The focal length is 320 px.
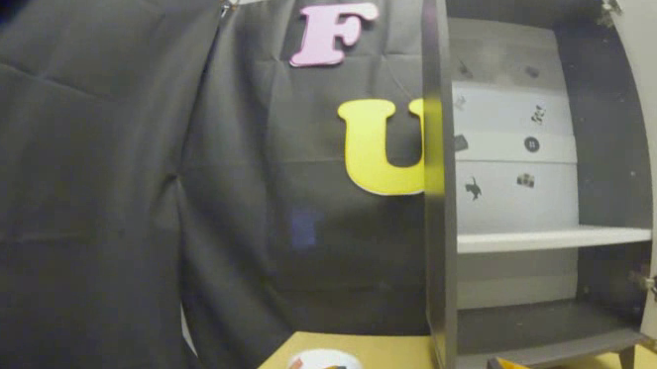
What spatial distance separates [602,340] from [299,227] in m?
0.777

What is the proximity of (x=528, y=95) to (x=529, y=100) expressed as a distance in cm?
1.6

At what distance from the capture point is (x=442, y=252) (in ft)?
1.303

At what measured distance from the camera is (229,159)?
94.4 centimetres

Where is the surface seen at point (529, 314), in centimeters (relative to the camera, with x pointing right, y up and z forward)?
(39.3, -30.1, 49.3)

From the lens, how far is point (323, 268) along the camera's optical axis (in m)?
0.845

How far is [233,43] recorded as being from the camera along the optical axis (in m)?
1.065

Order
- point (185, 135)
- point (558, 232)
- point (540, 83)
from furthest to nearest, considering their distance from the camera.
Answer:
1. point (185, 135)
2. point (540, 83)
3. point (558, 232)

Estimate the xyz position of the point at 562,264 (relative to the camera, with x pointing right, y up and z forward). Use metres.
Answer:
(0.526, -0.207, 0.556)

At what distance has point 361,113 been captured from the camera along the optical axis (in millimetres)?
908

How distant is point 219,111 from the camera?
98.6cm

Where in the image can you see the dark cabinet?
(439,245)

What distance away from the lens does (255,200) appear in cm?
90.9

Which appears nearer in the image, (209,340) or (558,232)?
(558,232)

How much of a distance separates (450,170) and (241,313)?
78.8 centimetres

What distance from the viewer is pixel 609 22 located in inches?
14.37

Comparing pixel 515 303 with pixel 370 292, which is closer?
pixel 515 303

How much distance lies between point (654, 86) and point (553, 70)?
391 mm

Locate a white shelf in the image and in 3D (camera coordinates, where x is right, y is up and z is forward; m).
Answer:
(549, 239), at (0.294, -0.083, 0.343)
